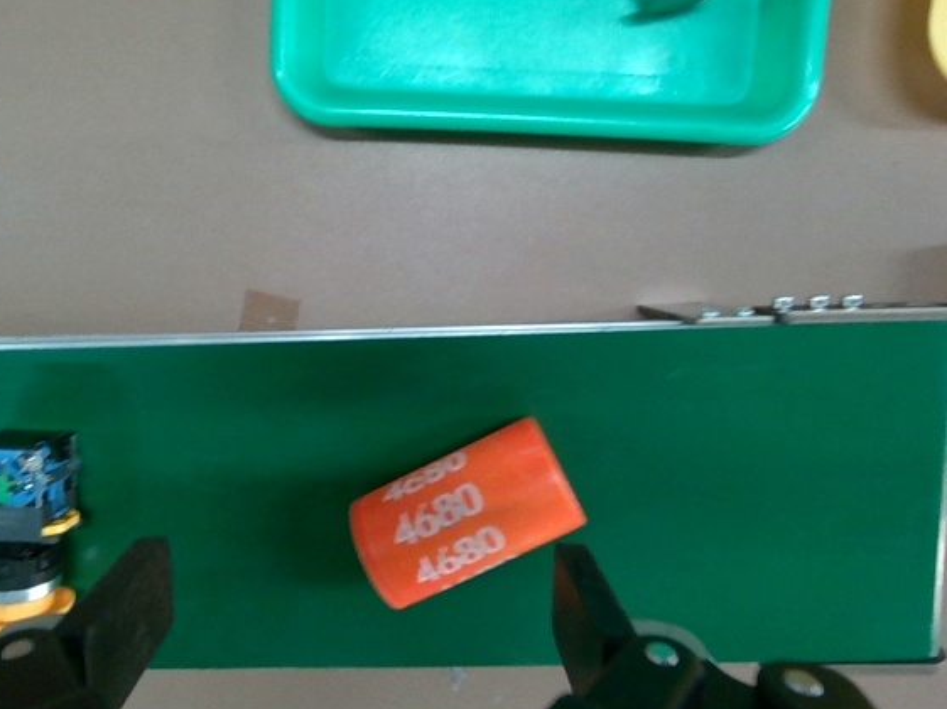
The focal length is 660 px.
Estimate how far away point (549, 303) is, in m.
0.336
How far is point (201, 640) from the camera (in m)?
0.285
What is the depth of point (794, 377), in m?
0.265
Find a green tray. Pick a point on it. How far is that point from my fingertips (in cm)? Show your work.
Where the fingertips would meet: at (368, 559), depth ≈ 16.4 cm
Green tray: at (542, 92), depth ≈ 32.2 cm
Ahead = object depth - fingertip depth = 32.2 - 16.4 = 15.8 cm
Right of the fingertips ≈ 7.6 cm
Down from the fingertips ≈ -17.3 cm
Total distance = √(ahead² + right² + down²) = √(15.8² + 7.6² + (-17.3)²) = 24.6 cm
